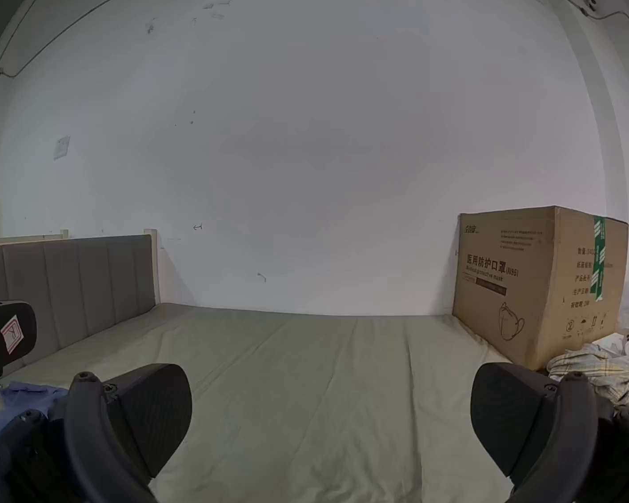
Distance of point <252, 153> relative to point <489, 87>? In cm, please. Digits only.
133.7
closer to camera: point <482, 119> or point <221, 435>?
point <221, 435>
From point <524, 319>, how far is point <314, 26>? In cm, please. Digits only.
163.2
How far does the camera sit from point <314, 26>? In cm, please. Digits only.
101.2
